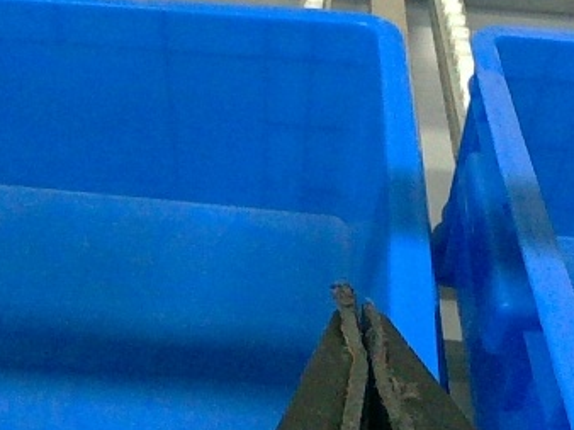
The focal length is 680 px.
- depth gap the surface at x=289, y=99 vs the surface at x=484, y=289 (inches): 5.5
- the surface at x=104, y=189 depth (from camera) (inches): 19.9
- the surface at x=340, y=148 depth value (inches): 18.0
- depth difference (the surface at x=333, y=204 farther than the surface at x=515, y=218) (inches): 8.3
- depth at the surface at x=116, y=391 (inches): 15.6
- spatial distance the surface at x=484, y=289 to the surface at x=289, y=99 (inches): 7.7
